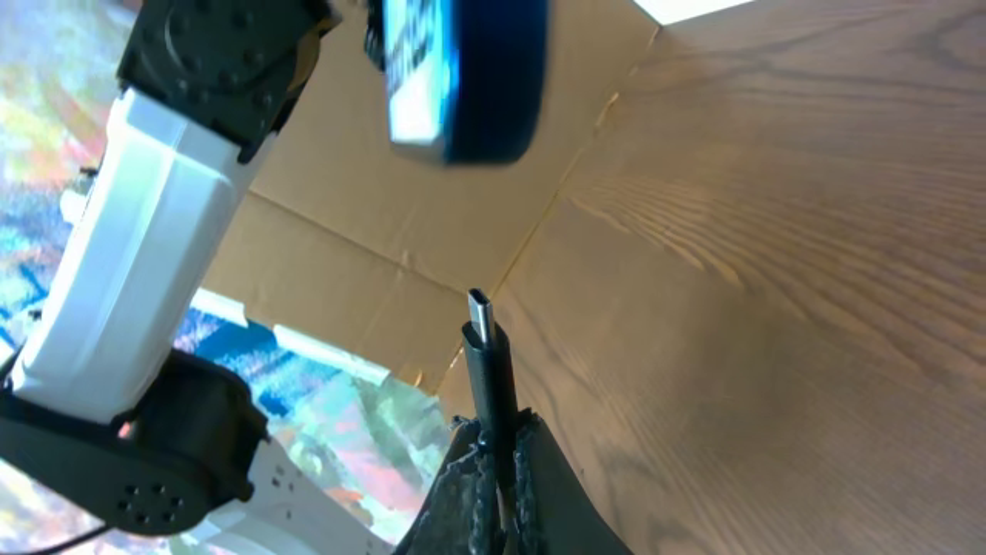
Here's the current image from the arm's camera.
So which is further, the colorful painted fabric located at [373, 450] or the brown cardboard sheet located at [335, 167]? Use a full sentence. Comparing the colorful painted fabric located at [373, 450] with the brown cardboard sheet located at [335, 167], the object at greater depth is the colorful painted fabric.
